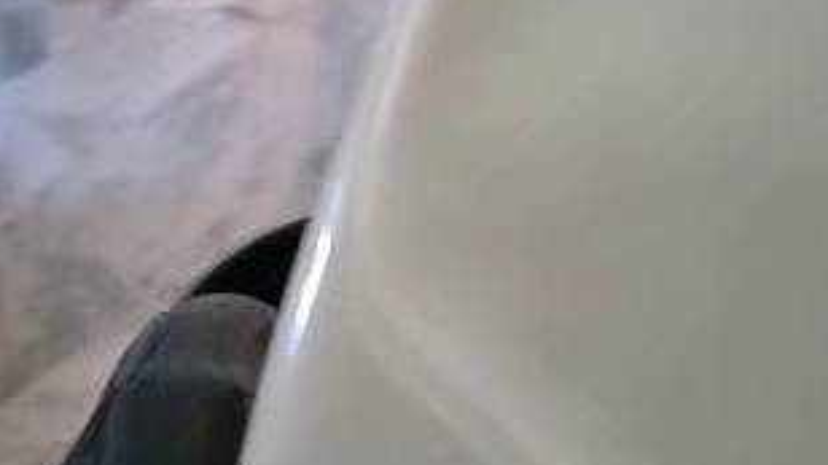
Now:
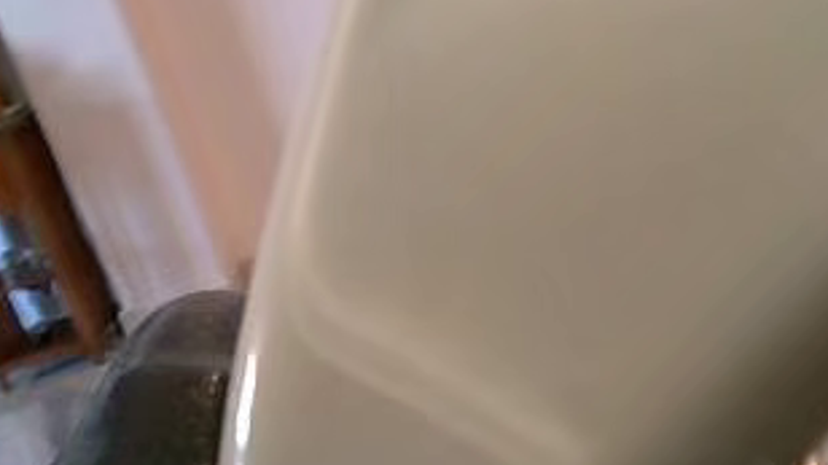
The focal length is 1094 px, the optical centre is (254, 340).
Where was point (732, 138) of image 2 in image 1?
out of view
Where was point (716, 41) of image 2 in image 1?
out of view
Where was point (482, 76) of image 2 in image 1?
out of view
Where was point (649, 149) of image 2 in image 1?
out of view
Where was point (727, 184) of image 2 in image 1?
out of view
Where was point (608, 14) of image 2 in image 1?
out of view
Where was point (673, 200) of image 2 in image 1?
out of view
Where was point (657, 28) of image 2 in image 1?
out of view
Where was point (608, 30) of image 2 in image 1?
out of view
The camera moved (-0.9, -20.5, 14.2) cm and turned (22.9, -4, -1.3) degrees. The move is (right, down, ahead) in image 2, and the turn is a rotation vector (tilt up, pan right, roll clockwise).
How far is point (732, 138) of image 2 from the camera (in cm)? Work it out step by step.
Same point in image 1: out of view, so can't triangulate
Depth: about 6.1 cm
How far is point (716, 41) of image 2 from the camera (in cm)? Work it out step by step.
Same point in image 1: out of view, so can't triangulate
Depth: about 6.0 cm
